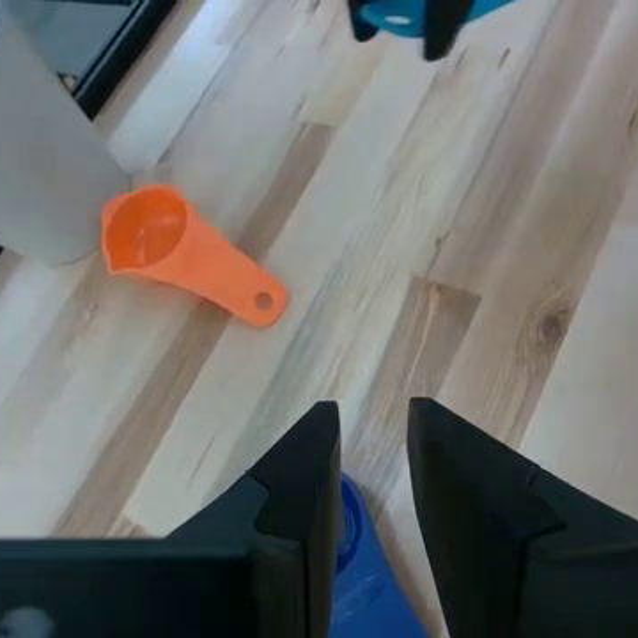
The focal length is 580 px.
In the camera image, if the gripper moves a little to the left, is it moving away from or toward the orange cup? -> Toward
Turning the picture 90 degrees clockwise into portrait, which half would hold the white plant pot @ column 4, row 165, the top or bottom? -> Top
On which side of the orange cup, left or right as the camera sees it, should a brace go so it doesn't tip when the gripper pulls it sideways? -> Right
